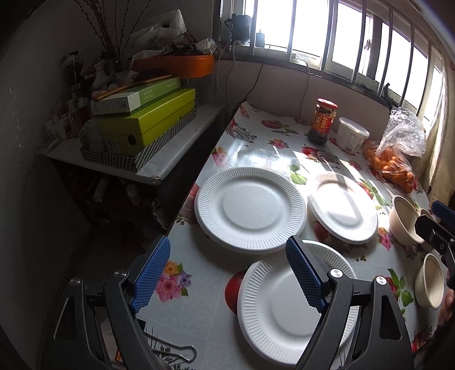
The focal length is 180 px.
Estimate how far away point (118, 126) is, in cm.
31.6
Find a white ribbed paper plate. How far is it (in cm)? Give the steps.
Pixel: (250, 210)
Edge pixels: (197, 193), (303, 226)
Span in the image = sqrt((303 - 197)^2 + (226 - 193)^2) = 111 px
True span: about 17.4 cm
Depth = focal length * true span / span in the image = 180 * 17.4 / 111 = 28.2 cm
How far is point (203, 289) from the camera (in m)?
0.19
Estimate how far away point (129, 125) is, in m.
0.31
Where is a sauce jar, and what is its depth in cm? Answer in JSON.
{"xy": [326, 109], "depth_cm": 39.4}
